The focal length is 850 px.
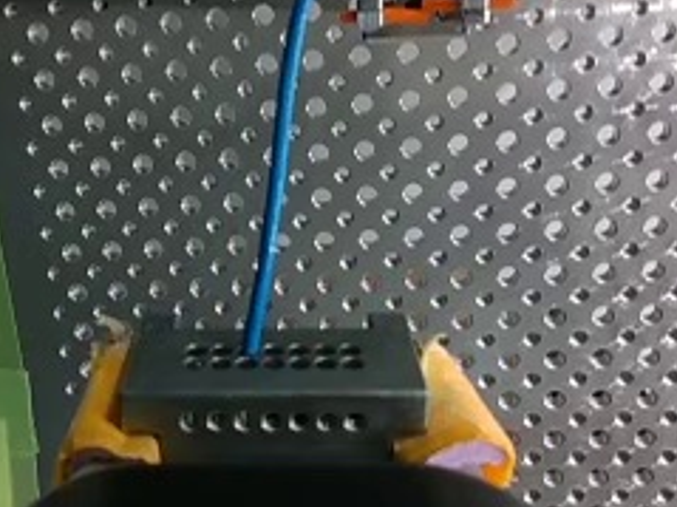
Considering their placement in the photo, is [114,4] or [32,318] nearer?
[114,4]

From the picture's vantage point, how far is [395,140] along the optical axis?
0.37m

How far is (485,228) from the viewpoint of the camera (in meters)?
0.38

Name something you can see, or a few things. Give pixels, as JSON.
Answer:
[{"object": "blue cable", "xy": [279, 165]}]

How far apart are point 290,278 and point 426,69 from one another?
0.362 feet

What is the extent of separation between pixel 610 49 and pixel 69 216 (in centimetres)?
24.5

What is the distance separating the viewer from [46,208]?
1.269 ft

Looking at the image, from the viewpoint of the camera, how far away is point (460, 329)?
0.40 m

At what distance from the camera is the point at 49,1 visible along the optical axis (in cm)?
36.1

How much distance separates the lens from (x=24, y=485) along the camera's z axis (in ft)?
1.41

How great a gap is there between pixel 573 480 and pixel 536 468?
0.058 ft

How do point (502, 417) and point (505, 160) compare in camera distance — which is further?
point (502, 417)

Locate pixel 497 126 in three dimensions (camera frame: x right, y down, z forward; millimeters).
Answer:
(67, -54, 369)

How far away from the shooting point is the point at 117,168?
0.38m

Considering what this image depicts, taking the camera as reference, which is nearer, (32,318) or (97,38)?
(97,38)

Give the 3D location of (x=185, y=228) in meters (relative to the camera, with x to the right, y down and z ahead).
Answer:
(-0.070, -0.012, 0.387)

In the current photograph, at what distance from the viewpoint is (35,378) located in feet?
1.35
